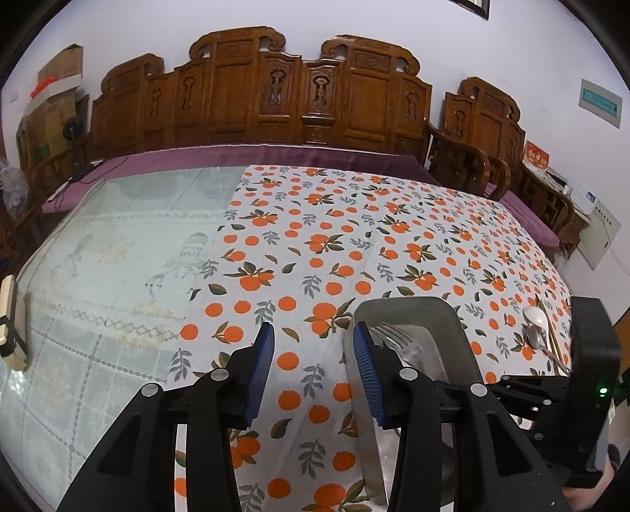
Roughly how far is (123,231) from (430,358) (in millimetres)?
554

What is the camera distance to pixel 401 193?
0.545m

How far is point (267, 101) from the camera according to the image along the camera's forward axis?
0.991 meters

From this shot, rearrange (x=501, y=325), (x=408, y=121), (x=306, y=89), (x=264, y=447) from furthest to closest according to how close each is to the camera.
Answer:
(x=408, y=121) > (x=306, y=89) > (x=501, y=325) > (x=264, y=447)

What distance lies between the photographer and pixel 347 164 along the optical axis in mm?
945

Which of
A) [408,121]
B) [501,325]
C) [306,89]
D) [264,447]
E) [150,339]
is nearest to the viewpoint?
[264,447]

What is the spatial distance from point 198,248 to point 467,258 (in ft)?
1.551

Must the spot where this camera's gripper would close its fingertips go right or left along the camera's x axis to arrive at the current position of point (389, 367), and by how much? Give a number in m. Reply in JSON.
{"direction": "right", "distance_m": 0.030}

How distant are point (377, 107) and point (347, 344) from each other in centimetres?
122.2

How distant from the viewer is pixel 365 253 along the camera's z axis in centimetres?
36.9

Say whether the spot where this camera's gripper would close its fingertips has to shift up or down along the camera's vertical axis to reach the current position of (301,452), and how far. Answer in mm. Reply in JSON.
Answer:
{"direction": "down", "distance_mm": 130}

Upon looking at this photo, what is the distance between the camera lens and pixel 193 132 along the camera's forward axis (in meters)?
1.032

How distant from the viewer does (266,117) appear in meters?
1.032

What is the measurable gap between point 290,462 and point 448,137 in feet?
4.005

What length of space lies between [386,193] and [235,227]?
13.83 inches

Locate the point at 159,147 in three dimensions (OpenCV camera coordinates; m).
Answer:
(-0.882, -0.688, 1.044)

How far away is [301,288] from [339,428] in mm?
176

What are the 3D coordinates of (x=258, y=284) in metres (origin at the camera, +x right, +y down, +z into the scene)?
(-0.071, 0.021, 0.303)

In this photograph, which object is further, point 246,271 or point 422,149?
point 422,149

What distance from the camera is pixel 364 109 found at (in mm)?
1027

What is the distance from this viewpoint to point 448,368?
0.757ft

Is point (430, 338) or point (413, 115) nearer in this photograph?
point (430, 338)

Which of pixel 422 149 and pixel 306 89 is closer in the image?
pixel 306 89

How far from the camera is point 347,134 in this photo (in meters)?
1.090

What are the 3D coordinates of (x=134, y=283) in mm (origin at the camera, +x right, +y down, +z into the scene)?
(-265, 23, 283)

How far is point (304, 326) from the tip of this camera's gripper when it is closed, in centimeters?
14.2

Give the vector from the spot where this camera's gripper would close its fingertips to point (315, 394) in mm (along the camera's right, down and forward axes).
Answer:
(1, 88, 83)
